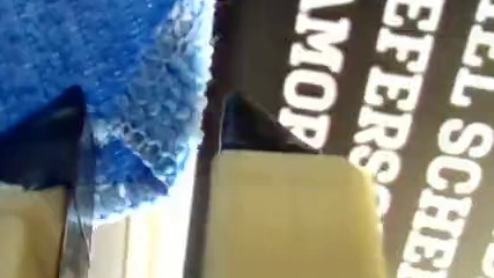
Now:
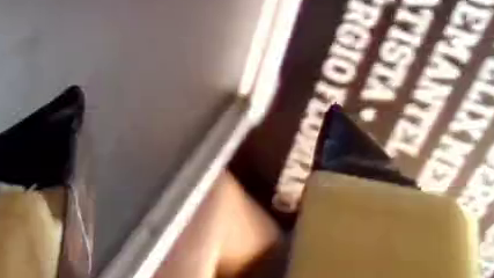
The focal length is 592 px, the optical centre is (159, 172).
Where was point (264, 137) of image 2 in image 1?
out of view
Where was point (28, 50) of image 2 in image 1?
out of view
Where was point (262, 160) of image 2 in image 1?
out of view
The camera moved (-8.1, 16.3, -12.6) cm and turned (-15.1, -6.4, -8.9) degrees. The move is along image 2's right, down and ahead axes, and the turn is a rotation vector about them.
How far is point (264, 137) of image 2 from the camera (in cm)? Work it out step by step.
Same point in image 1: out of view, so can't triangulate
Depth by eye ~ 67.4 cm
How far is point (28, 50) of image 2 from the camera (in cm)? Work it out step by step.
Same point in image 1: out of view, so can't triangulate
Depth by eye ~ 27.1 cm
